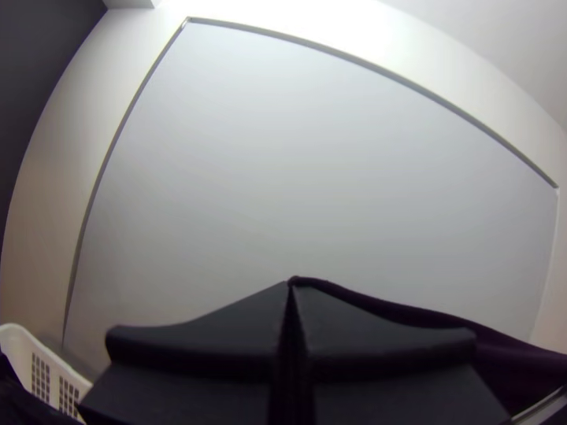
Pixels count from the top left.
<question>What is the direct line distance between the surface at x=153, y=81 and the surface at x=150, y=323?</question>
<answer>roughly 84.5 cm</answer>
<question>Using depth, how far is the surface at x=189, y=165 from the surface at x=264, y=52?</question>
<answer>Approximately 48.7 cm.</answer>
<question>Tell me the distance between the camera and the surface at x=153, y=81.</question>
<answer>84.3 cm or so.</answer>
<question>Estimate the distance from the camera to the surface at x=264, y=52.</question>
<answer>The camera is 85.6 cm from the surface at x=264, y=52.</answer>
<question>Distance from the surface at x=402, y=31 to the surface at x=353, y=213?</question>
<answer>Roughly 83.2 cm.</answer>
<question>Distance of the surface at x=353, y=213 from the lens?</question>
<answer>78.5 cm.</answer>
